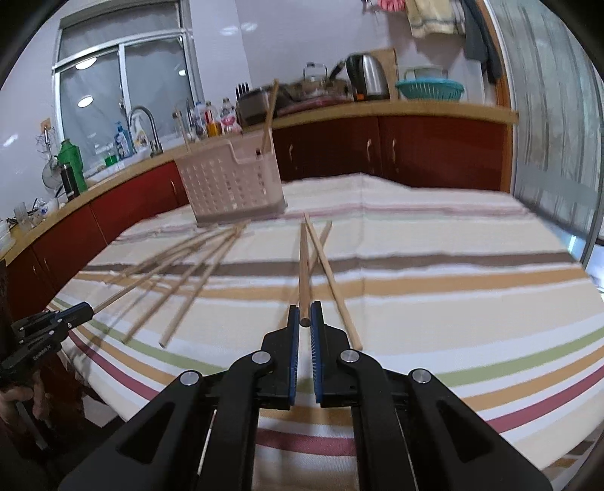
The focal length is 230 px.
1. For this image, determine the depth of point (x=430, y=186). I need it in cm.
Approximately 58.2cm.
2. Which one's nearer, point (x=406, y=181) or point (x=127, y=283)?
Point (x=127, y=283).
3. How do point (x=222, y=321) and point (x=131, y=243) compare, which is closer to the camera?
Point (x=222, y=321).
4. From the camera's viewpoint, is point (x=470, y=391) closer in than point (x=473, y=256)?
Yes.
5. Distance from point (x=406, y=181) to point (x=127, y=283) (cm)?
Approximately 73.2cm.
